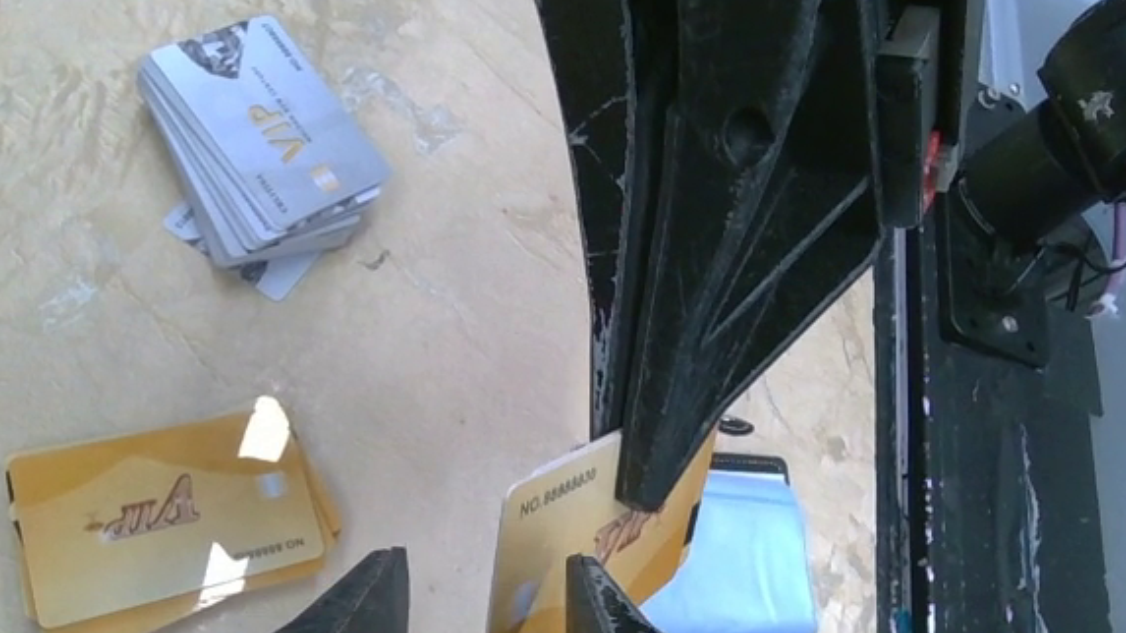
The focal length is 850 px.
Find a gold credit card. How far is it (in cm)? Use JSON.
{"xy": [158, 514], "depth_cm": 26.6}
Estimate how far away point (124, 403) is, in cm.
29.6
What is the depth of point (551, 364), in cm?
36.4
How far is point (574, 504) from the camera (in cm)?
16.2
